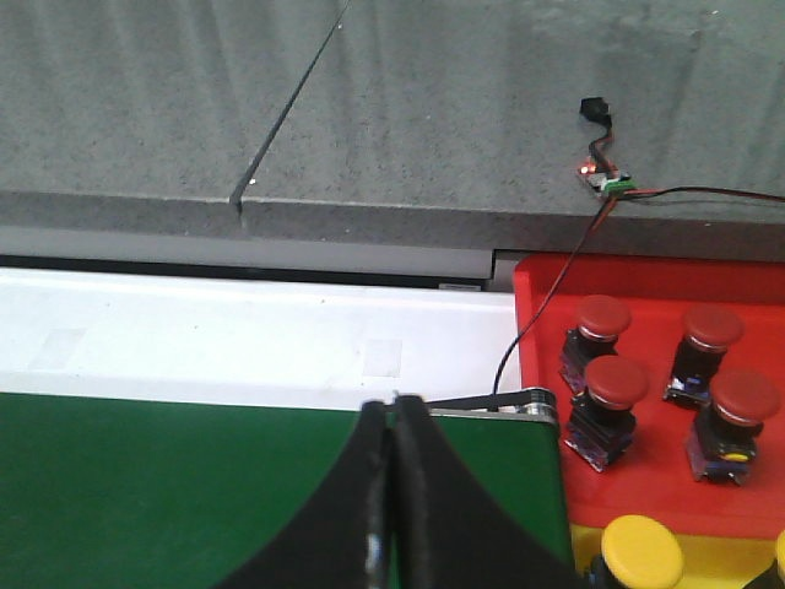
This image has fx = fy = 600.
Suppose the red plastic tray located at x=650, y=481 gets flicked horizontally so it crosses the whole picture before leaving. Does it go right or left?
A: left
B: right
A
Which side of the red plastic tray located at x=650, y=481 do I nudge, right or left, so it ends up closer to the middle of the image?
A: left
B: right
B
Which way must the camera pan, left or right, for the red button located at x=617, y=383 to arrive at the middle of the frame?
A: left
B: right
B
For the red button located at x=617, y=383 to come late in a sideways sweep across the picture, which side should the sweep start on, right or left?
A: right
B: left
B
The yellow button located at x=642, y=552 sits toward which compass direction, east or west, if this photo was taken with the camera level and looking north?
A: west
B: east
B
